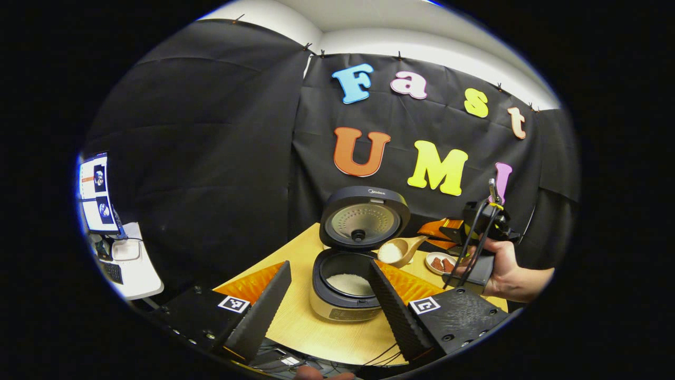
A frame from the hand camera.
How far from the surface at <305, 76> is the rice cooker located at <345, 287>, in centimetres? No need to be exact.
I'd say 127 centimeters.

How far from the surface at <342, 271> is the surface at <270, 129>, in centimetres? No need to be exact.
I'd say 84 centimeters.

How far from the surface at <206, 261> is the surface at <211, 139>, in centimetres? No need to be exact.
I'd say 79 centimeters.

How far from the surface at <201, 161> is the surface at <424, 89>, in centimetres? No need to be exact.
I'd say 126 centimeters.

Find the distance between the surface at <201, 161> and the camera. [centimetres] No need to be exact.
61 centimeters or so.

Which is more close to camera, the rice cooker located at <345, 287> or the surface at <211, 139>?
The rice cooker located at <345, 287>.

The surface at <305, 76> is how far from the camera, in centimetres? No need to be exact.
The depth is 83 centimeters.

Give me the range from the camera to the surface at <342, 271>. [centimetres] No need to be exact.
Approximately 49 centimeters.

